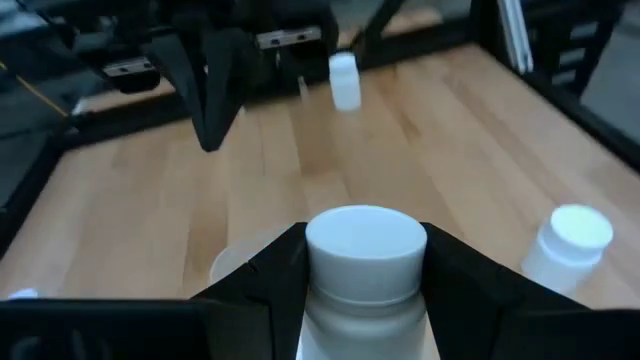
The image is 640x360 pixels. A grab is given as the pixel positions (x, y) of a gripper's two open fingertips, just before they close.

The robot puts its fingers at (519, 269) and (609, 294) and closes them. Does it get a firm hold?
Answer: No

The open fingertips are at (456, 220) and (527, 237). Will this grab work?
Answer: No

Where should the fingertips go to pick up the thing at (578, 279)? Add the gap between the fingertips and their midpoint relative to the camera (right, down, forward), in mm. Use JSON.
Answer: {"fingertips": [[525, 226], [613, 274]], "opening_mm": 61, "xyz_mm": [184, 49, 242]}

